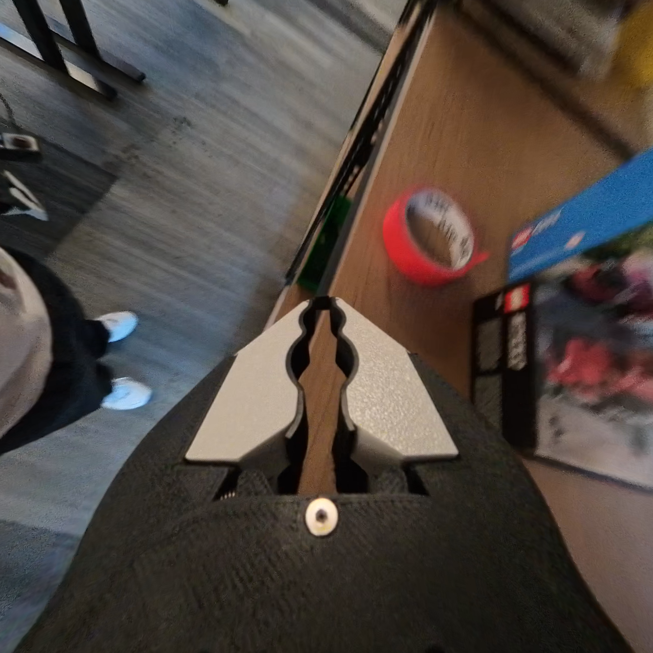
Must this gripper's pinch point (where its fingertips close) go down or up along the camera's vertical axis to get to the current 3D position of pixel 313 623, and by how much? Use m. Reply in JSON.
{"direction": "down", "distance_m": 0.055}

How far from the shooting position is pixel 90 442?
1043mm

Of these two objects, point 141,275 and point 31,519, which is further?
point 141,275

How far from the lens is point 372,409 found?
0.076 m

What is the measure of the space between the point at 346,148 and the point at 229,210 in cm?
91.6

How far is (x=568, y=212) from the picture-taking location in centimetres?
27.3

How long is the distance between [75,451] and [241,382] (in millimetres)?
1378

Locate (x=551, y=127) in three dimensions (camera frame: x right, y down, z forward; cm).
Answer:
(37.6, -33.2, 45.7)

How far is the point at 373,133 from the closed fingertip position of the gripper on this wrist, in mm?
656

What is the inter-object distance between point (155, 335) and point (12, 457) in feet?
1.954

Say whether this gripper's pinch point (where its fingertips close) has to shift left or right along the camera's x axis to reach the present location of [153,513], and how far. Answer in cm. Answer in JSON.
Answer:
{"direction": "left", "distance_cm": 3.3}

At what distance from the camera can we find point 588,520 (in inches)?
10.42

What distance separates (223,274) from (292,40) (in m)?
2.008

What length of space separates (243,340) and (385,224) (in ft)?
3.924

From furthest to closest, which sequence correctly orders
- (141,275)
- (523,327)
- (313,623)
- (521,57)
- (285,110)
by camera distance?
(285,110) > (141,275) > (521,57) > (523,327) > (313,623)

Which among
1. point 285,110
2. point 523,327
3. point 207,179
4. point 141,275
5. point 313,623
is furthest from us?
point 285,110

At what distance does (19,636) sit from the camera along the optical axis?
85.6 centimetres

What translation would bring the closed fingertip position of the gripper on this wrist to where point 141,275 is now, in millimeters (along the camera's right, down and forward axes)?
(-855, -224, 1114)

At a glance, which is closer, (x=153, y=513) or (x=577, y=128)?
(x=153, y=513)

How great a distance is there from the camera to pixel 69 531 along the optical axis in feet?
3.141

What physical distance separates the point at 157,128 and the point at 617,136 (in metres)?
1.911

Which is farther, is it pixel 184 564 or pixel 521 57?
pixel 521 57

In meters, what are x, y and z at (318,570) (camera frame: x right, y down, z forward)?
(-0.001, 0.039, 0.044)

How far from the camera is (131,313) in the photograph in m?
1.190

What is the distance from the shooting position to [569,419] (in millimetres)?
204

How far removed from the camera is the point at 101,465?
1.035m

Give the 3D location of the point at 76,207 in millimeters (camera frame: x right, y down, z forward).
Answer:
(-1136, -541, 1246)
